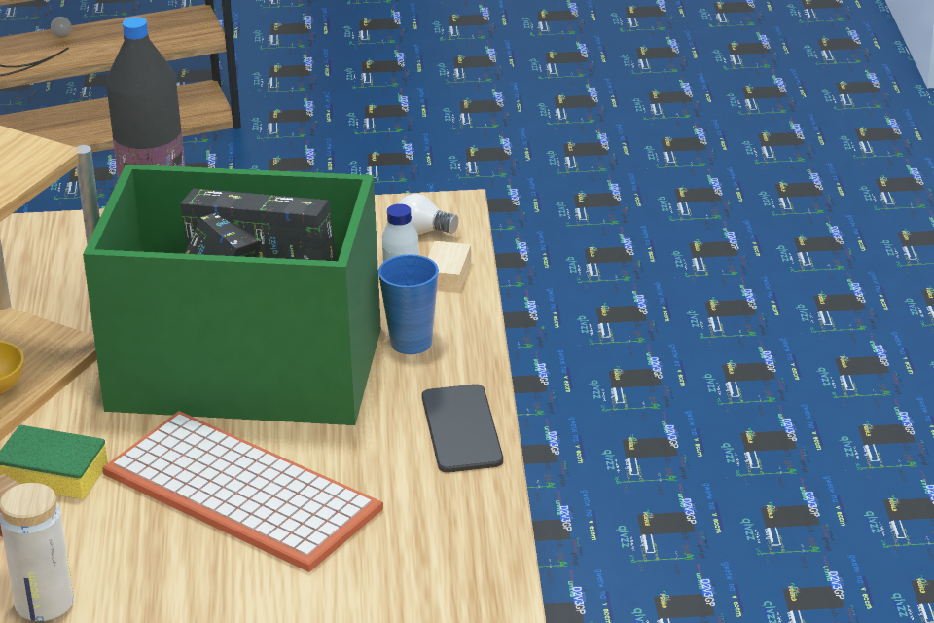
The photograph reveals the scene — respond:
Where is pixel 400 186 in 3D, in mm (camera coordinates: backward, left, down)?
(-4324, 125, -234)

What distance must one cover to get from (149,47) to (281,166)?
1.509 meters

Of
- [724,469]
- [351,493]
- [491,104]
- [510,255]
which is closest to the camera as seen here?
[351,493]

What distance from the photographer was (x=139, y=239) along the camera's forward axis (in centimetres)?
280.6

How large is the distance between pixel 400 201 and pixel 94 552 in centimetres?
72.4

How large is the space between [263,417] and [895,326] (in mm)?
1547

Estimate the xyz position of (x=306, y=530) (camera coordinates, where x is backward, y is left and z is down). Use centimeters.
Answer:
(-250.8, 17.4, 23.7)

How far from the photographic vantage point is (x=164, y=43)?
4.423 metres

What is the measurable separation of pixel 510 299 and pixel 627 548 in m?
0.692

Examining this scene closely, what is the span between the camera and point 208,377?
2678mm

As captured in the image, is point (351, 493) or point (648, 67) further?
point (648, 67)

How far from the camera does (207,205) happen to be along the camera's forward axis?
8.693ft

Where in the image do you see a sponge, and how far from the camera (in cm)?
(53, 459), 259.0 cm

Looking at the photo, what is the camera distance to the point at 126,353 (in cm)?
267.3

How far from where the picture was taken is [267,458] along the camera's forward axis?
102.93 inches

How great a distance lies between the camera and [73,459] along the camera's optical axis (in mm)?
2590

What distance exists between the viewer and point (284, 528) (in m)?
2.512

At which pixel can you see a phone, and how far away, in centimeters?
[461, 428], 266.8 centimeters

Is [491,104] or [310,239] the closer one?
[310,239]
